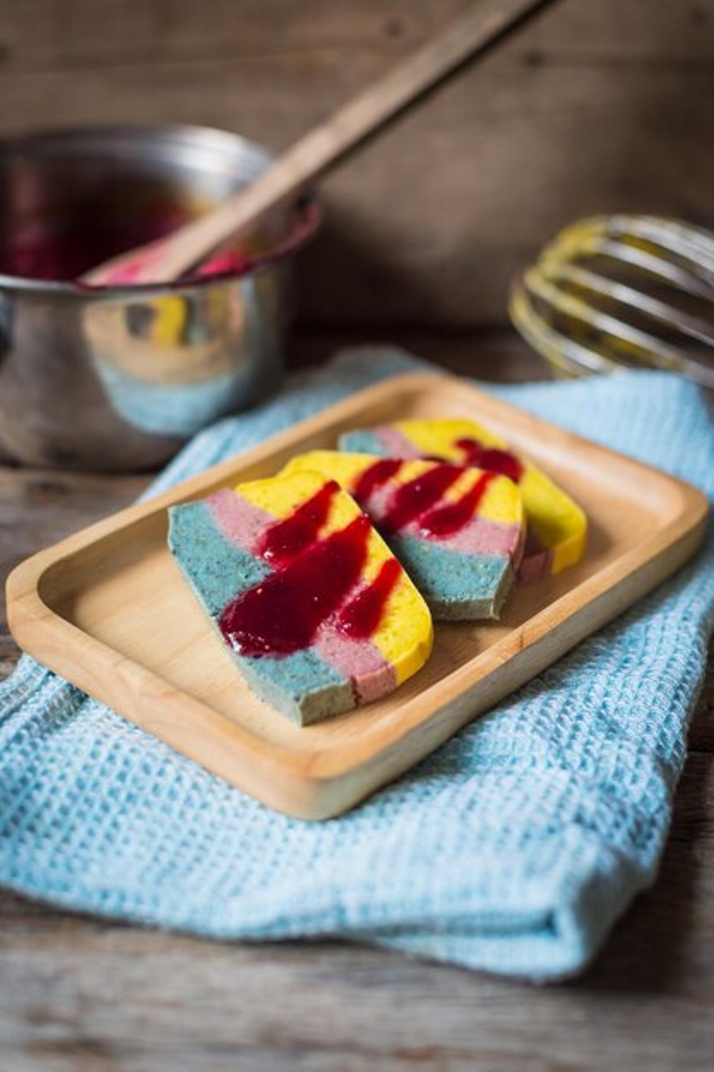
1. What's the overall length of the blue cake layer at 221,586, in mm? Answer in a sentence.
That's around 90 mm.
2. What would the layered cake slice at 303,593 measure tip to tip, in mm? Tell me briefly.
92 mm or so.
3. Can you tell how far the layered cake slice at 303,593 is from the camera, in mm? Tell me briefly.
Estimated at 711 mm.
